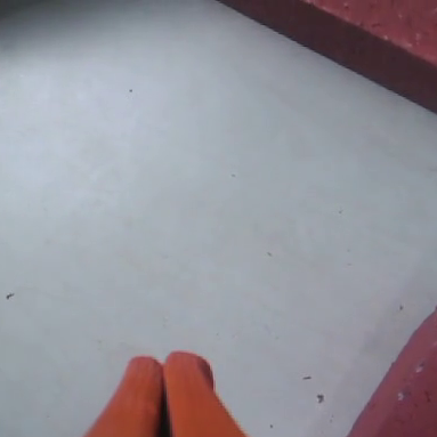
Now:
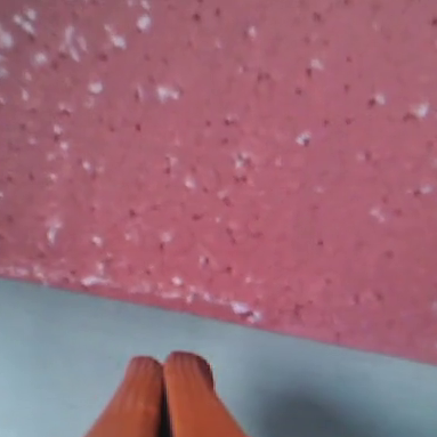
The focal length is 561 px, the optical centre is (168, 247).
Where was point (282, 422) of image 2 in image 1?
out of view
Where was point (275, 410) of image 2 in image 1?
out of view
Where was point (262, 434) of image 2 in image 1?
out of view
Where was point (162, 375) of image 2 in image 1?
on the gripper
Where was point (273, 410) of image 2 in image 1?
out of view
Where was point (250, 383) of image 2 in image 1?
out of view
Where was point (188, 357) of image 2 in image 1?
on the gripper
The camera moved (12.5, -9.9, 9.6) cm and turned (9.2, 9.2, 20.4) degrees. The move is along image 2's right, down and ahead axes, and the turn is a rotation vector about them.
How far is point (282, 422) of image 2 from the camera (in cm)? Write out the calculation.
In image 1: out of view, so can't triangulate
Depth by eye ≈ 15.0 cm
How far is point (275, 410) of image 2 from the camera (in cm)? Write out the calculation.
In image 1: out of view, so can't triangulate
Depth by eye ≈ 15.0 cm
